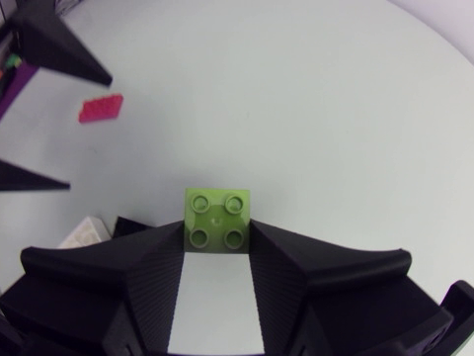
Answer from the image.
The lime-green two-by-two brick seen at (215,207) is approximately 3.1 cm in width.
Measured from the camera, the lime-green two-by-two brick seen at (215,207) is 10.8 cm away.
